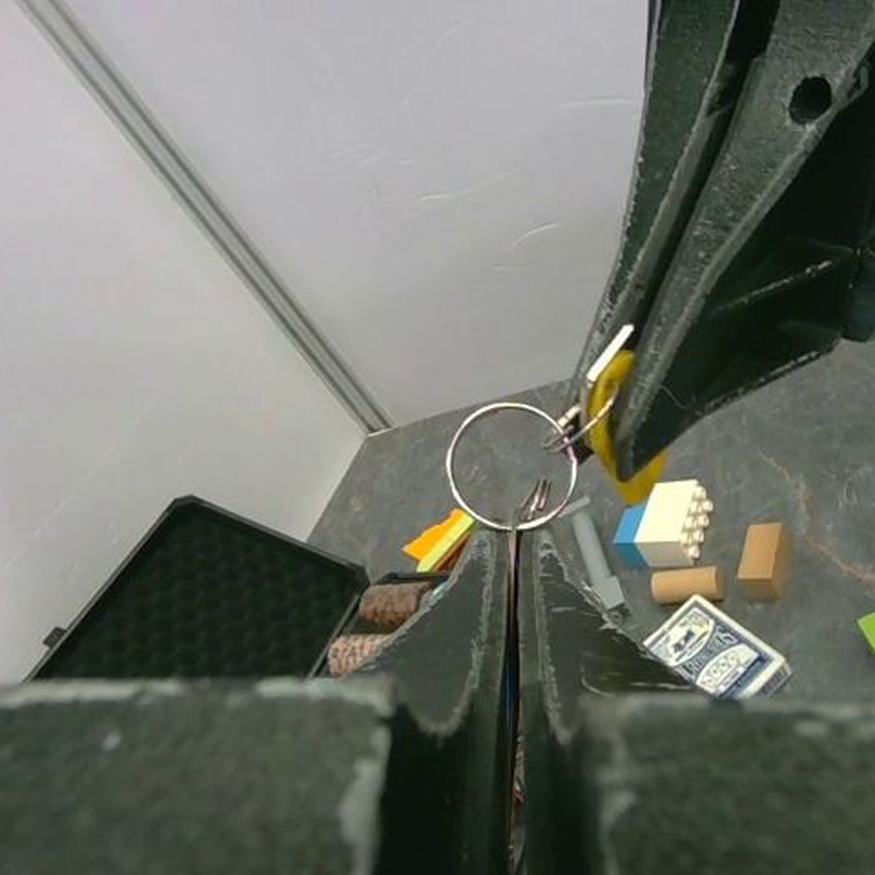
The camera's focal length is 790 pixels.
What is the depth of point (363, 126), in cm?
81.0
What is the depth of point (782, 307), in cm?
18.9
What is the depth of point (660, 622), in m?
0.580
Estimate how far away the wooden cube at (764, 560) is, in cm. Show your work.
Real size ~ 5.7 cm
Endpoints: (757, 599), (772, 524)
Apparent size = sqrt((772 - 757)**2 + (599 - 524)**2) = 76 px
Distance = focal length * real size / apparent size = 790 * 5.7 / 76 = 59.2 cm
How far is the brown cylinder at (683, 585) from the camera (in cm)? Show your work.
Real size ~ 5.2 cm
Endpoints: (651, 589), (721, 581)
Apparent size = sqrt((721 - 651)**2 + (589 - 581)**2) = 70 px
Distance = focal length * real size / apparent size = 790 * 5.2 / 70 = 58.7 cm
